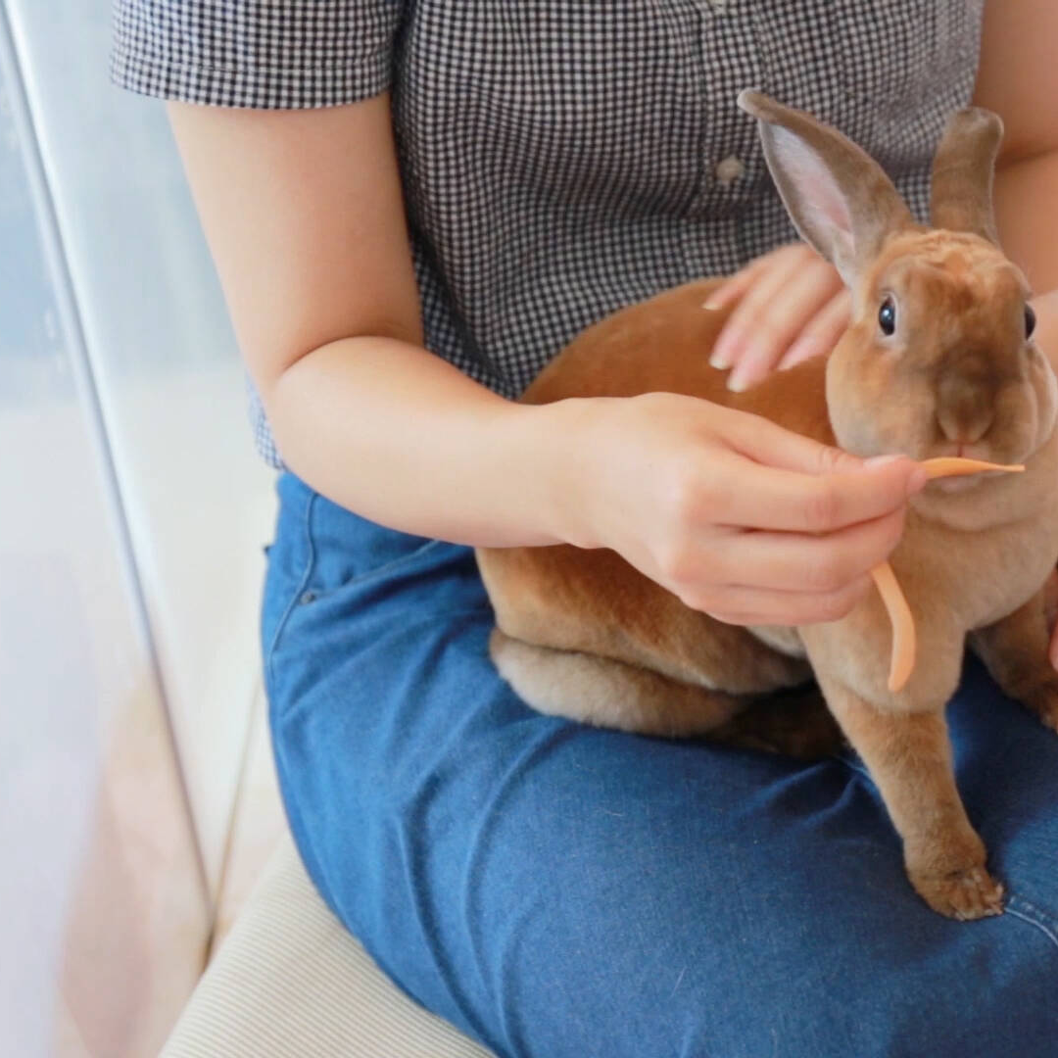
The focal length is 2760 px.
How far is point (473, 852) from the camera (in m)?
1.18
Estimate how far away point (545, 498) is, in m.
1.10
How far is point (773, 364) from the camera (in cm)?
113.5
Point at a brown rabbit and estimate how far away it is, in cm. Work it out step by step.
Position in the image: (855, 404)
Endpoints: (782, 737), (956, 116)
Apparent size = sqrt((956 - 782)^2 + (737 - 116)^2) = 645 px
Real size: about 26.6 cm
Depth = focal length * real size / apparent size = 2760 * 26.6 / 645 = 113.8 cm
